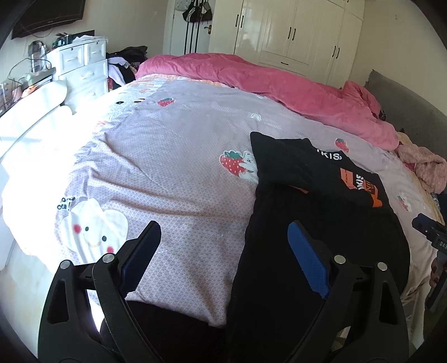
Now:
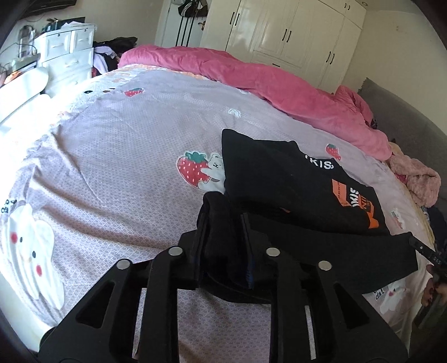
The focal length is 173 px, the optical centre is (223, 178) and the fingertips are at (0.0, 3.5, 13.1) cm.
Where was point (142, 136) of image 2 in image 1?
[186, 140]
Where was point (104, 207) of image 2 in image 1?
[171, 194]
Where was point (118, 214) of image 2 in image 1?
[185, 198]
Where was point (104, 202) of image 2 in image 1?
[170, 190]
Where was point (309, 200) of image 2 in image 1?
[321, 184]
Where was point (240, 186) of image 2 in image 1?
[269, 175]
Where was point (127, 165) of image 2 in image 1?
[181, 163]
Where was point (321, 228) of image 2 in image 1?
[331, 204]
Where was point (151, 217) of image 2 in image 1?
[210, 198]
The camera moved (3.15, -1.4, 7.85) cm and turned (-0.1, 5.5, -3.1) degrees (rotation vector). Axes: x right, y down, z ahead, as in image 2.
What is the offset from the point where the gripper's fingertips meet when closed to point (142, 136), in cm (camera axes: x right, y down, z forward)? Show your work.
In image 1: (186, 140)
Lens distortion: too large to triangulate
Depth by eye ~ 26.0 cm
Right of the camera ~ -13.6 cm
Down from the camera ~ -7.0 cm
Offset = (right, down, depth) - fingertips = (-13.6, -7.0, 26.0) - (0.0, 3.5, 13.1) = (-13.6, -10.5, 12.9) cm
Between the fingers? no
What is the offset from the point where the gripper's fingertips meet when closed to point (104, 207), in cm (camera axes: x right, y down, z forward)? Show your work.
In image 1: (171, 194)
Lens distortion: too large to triangulate
Depth by eye ~ 15.4 cm
Right of the camera ~ -13.0 cm
Down from the camera ~ 3.2 cm
Offset = (right, down, depth) - fingertips = (-13.0, 3.2, 15.4) - (0.0, 3.5, 13.1) = (-13.0, -0.3, 2.3) cm
Between the fingers? no
